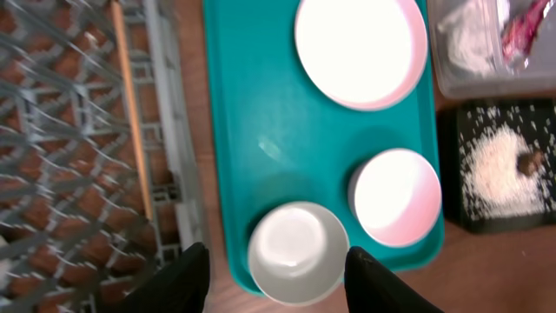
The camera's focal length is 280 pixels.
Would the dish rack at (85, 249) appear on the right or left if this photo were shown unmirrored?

left

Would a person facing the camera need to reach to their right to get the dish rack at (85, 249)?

yes

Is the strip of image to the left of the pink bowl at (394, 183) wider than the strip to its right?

yes

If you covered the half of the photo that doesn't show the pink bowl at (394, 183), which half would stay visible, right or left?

right

